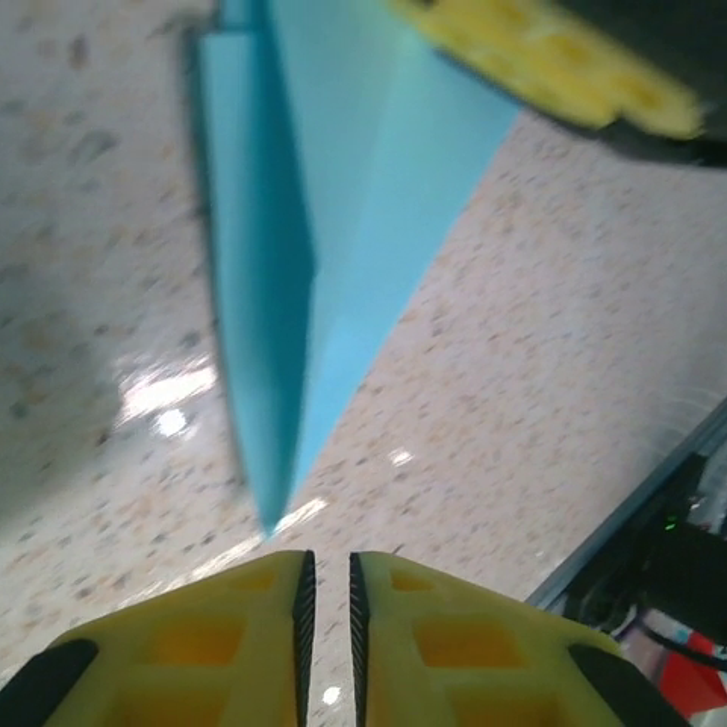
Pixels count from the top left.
- Distance between end-effector fingertips and the paper near (x=352, y=143) (cm)?
- 8.3 centimeters
